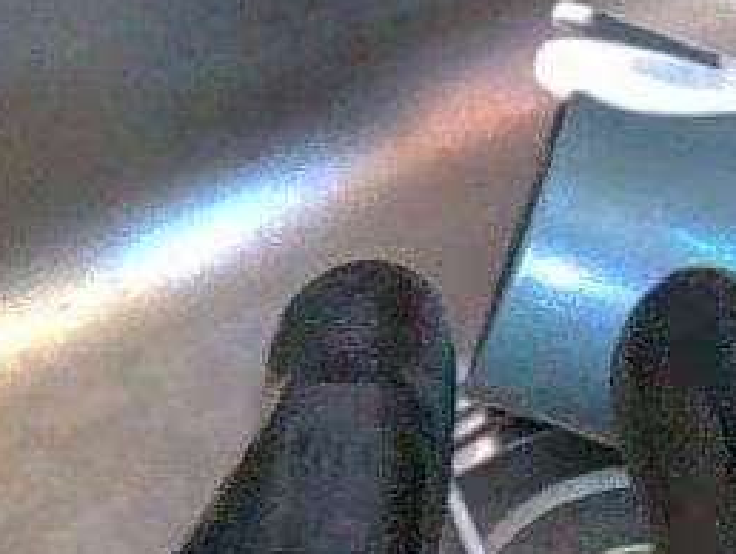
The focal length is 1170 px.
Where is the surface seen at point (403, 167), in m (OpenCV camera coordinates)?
(0.009, -0.027, 0.280)

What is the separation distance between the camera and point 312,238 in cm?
27.5

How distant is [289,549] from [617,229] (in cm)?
13.3

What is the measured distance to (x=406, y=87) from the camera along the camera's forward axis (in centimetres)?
27.7

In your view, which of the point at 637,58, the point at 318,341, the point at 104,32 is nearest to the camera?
the point at 318,341

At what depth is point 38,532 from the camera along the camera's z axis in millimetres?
251

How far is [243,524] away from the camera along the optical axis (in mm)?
69

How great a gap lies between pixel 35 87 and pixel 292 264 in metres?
0.072

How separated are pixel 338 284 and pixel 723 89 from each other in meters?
0.119

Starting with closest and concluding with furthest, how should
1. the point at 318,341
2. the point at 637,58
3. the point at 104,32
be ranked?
the point at 318,341, the point at 637,58, the point at 104,32

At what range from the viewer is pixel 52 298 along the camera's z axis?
0.261 metres

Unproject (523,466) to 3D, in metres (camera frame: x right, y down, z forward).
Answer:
(0.032, 0.038, 0.235)

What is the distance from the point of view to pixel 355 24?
26.2 centimetres

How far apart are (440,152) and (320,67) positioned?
3.8cm

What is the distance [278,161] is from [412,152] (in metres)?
0.033

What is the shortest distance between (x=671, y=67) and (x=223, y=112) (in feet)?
0.351

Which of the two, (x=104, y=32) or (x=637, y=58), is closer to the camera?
(x=637, y=58)

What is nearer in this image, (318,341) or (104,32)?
(318,341)

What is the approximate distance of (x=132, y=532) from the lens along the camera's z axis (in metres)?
0.250

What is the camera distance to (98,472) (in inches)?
10.11

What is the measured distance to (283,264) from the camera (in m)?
0.274

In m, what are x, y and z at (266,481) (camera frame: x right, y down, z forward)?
(-0.006, 0.012, 0.072)
